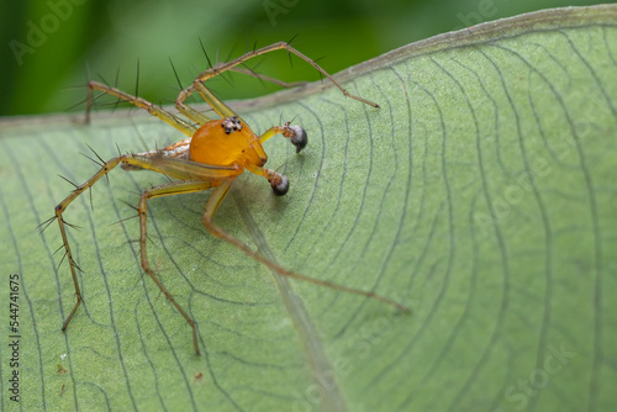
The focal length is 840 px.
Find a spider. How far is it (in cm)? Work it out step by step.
Position in the image: (202, 168)
Edge pixels: (62, 232), (370, 101)
Span in pixels = sqrt((370 - 62)**2 + (232 - 101)**2) = 335 px
Physical span ~ 1.4 cm
Distance from the camera = focal length * physical span / span in pixels = 840 * 1.4 / 335 = 3.5 cm
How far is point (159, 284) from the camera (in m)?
0.03
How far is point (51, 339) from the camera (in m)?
0.03
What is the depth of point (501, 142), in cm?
2.8
